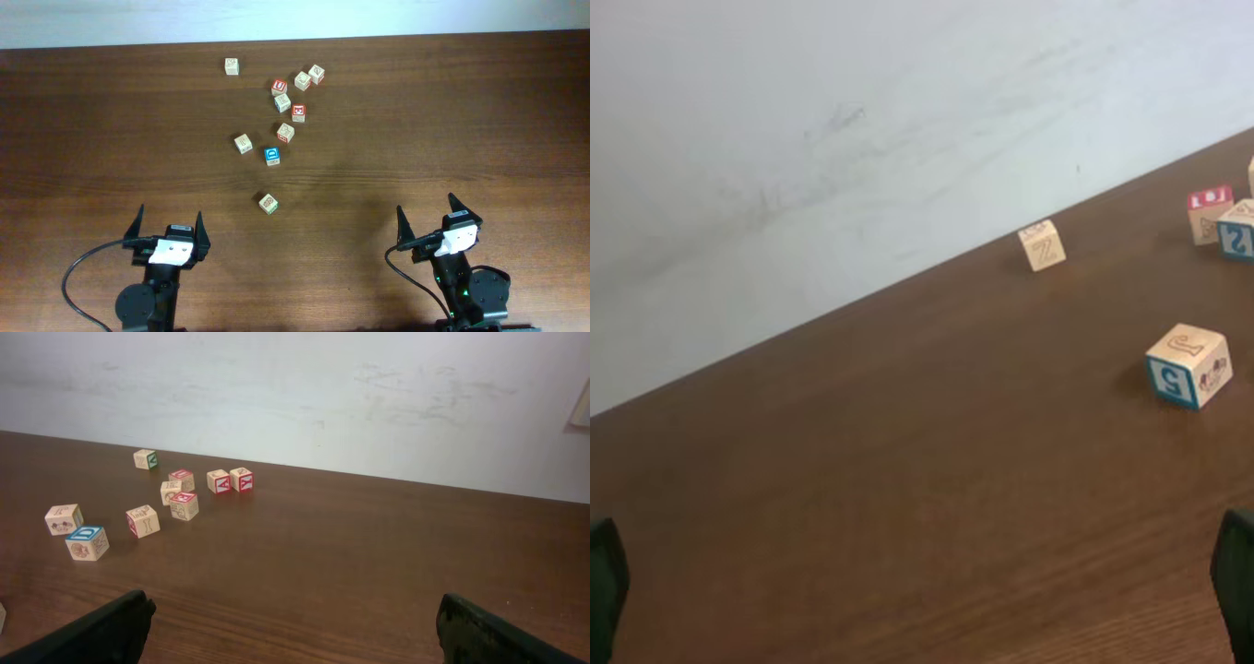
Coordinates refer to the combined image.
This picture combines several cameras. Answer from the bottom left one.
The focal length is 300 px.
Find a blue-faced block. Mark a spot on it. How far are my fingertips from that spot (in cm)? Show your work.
Where the fingertips would meet: at (291, 606), depth ≈ 9.5 cm
Blue-faced block: at (86, 542), depth ≈ 34.4 cm
Ahead = object depth - fingertip depth = 34.4 - 9.5 = 24.9 cm
Right of the fingertips ≈ -23.8 cm
Down from the fingertips ≈ 1.8 cm
Distance = √(ahead² + right² + down²) = √(24.9² + (-23.8)² + 1.8²) = 34.5 cm
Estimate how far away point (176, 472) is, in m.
0.515
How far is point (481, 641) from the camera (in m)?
0.074
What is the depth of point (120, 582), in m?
0.330
